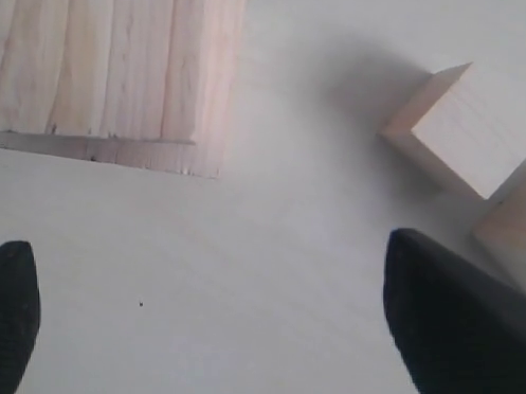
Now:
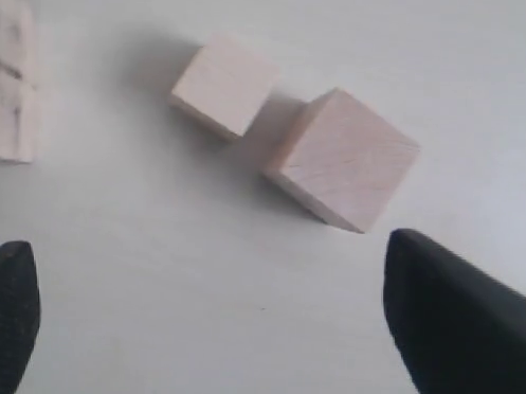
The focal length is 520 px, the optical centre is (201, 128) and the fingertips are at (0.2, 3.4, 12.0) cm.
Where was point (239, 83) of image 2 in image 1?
[493, 135]
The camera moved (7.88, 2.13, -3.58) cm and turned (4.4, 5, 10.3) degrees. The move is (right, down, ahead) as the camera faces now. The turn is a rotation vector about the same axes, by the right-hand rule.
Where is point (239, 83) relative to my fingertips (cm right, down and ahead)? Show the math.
In image 1: (493, 135)
Lens distortion: small
Corrected for the turn = (493, 135) rotated by (-4.4, -5, -10.3) degrees = (436, 127)
Disparity in x = 436 - 239 = 197 px
Pixels from centre = 436 - 201 = 235 px
Depth = (focal length * move right - pixels from centre * move ahead) / disparity = (520 * 7.88 - 235 * (-3.58)) / 197 = (4097.6 - (-841.3)) / 197 = 4938.9 / 197 = 25.1 cm
Right of the camera = (x - centre x) * depth / focal length = (239 - 201) * 25.1 / 520 = 1.8 cm
Down from the camera = (y - centre y) * depth / focal length = (83 - 128) * 25.1 / 520 = -2.2 cm
Offset = (right, down, depth) - fingertips = (1.8, -2.2, 25.1) - (0.2, 3.4, 12.0) = (1.6, -5.6, 13.1) cm
Between the fingers? no
